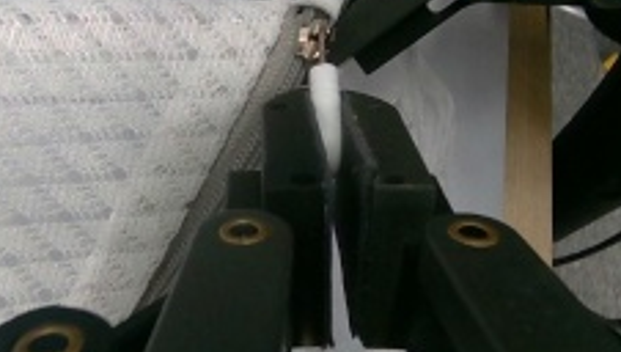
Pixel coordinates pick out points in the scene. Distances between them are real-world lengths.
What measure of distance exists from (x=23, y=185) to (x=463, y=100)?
13.3 cm

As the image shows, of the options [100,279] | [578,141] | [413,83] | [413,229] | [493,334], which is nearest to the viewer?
[493,334]

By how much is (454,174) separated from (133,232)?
97 mm

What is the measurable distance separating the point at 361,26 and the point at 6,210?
89mm

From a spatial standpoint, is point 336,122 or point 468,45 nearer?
point 336,122

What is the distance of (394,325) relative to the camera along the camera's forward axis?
8.5 centimetres

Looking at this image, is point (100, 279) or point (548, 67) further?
point (548, 67)

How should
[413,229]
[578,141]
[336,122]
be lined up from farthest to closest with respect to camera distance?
[578,141], [336,122], [413,229]

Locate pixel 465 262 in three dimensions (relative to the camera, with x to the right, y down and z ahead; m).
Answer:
(0.018, 0.010, 0.070)

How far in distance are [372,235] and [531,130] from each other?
0.146 metres

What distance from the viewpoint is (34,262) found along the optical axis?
12.8 cm

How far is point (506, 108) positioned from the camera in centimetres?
20.4

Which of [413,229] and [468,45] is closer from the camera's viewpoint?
[413,229]

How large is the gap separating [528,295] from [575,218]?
1.195 feet

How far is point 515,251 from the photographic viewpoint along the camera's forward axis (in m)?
0.072

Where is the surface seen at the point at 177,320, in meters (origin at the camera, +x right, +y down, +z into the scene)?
(-0.014, 0.015, 0.060)

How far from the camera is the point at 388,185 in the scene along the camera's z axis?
7.9 cm

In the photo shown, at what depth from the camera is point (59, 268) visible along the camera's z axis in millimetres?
130

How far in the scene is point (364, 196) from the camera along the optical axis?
0.273 ft

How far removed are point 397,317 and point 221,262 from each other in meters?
0.028

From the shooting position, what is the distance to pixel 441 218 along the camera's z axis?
0.078 m

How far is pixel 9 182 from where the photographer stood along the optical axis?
0.128m

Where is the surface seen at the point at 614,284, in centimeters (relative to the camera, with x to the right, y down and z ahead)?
(55.9, 19.9, 113.0)
